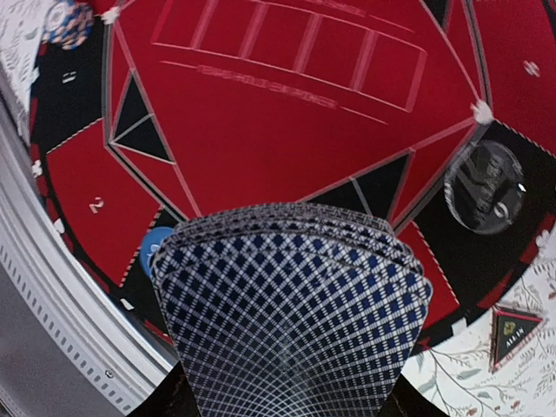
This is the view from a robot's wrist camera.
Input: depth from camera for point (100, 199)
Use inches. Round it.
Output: Maybe 8 inches.
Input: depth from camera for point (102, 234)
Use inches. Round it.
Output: Maybe 8 inches.
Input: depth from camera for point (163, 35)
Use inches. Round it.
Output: Maybe 7 inches.
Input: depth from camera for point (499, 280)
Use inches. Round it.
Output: Maybe 7 inches.
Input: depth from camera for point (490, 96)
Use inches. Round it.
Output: Maybe 6 inches.
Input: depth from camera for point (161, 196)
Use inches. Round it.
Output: Maybe 8 inches.
